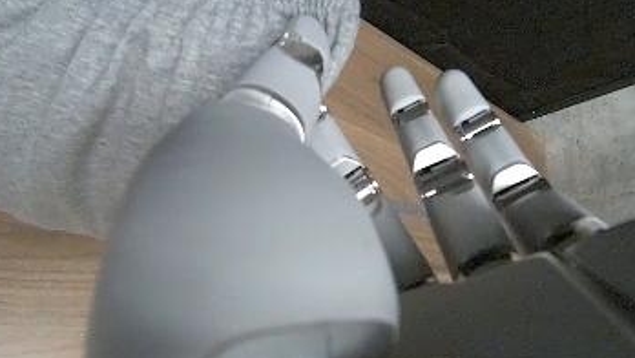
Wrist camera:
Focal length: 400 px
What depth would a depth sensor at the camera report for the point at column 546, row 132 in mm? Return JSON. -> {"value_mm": 986}
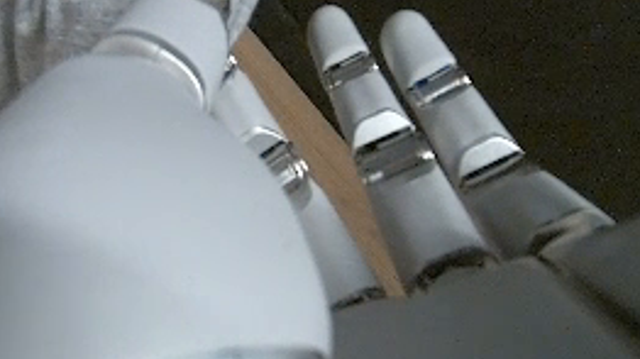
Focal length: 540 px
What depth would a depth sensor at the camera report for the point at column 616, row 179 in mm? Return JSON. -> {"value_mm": 747}
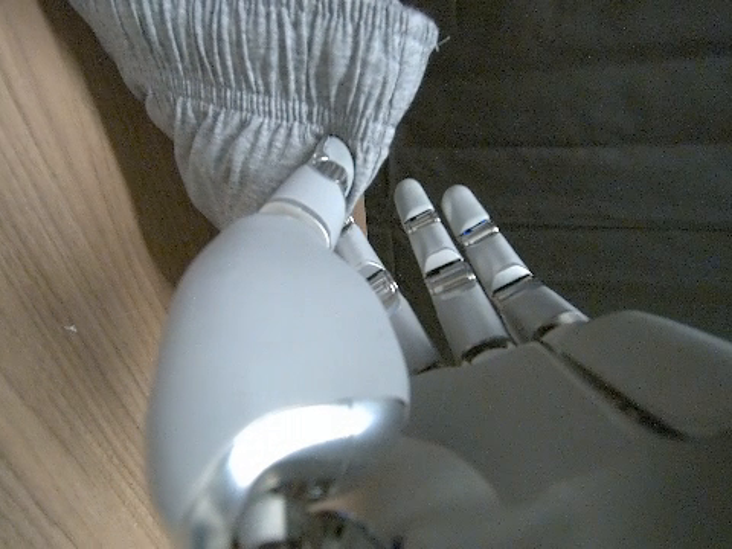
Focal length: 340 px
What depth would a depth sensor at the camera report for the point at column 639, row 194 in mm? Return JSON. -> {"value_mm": 495}
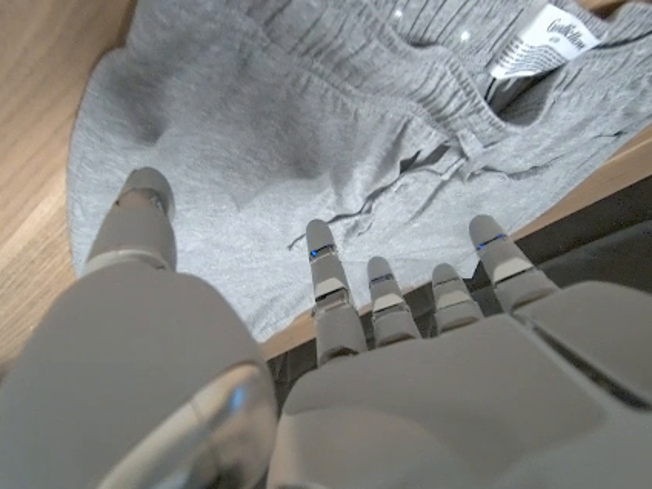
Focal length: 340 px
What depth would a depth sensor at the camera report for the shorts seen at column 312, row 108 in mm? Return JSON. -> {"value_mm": 196}
